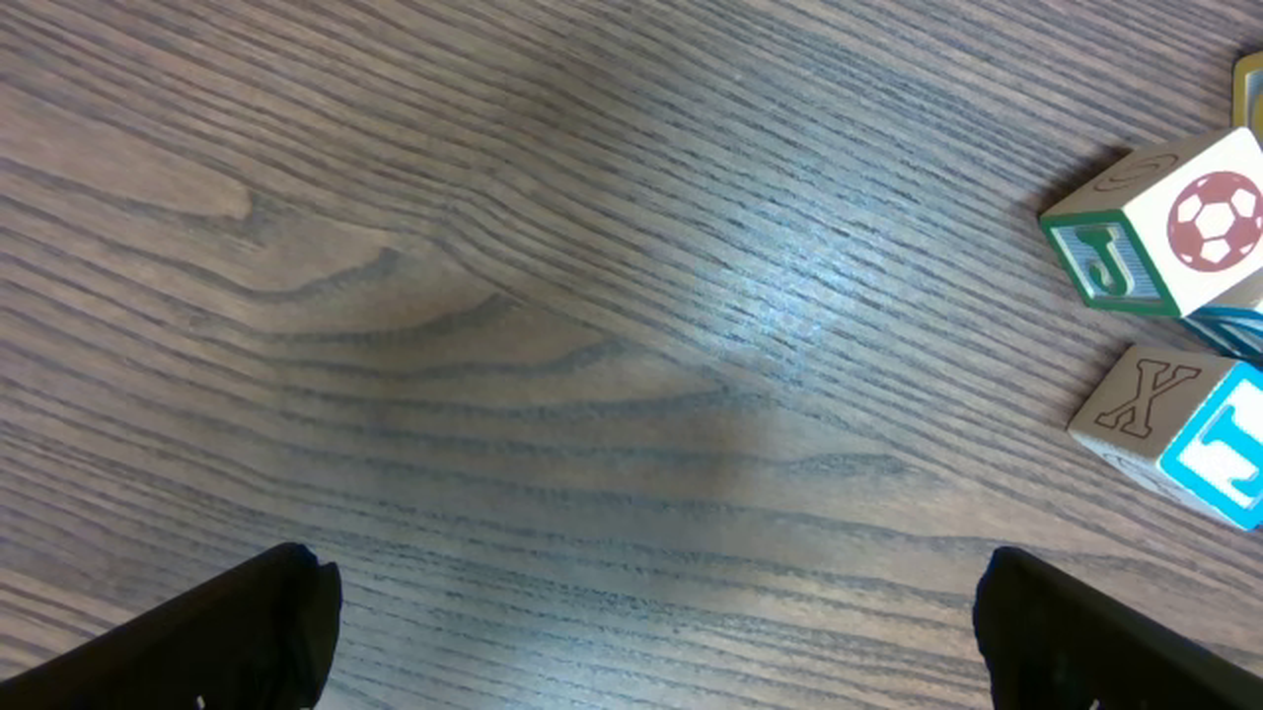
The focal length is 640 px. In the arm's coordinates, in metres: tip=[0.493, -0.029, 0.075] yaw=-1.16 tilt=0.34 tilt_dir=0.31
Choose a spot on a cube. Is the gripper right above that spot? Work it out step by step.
Cube: pixel (1155, 233)
Going straight down, the gripper lands at: (620, 448)
Offset right in the picture ≈ 0.115 m
Offset up in the picture ≈ 0.056 m
Picture right, in the arm's axes = (cos(yaw), sin(yaw)) = (cos(-1.16), sin(-1.16)) = (0.399, -0.917)
Picture up, in the arm's axes = (-sin(yaw), cos(yaw)) = (0.917, 0.399)
Move = offset right × picture right + offset up × picture up = 0.115 × (0.399, -0.917) + 0.056 × (0.917, 0.399) = (0.097, -0.083) m
Goal = tip + move = (0.493, -0.029) + (0.097, -0.083) = (0.590, -0.112) m
Length of the move = √(0.097² + (-0.083)²) = 0.128 m
Lined up (within 0.02 m)? 0.128 ≥ 0.02, so no
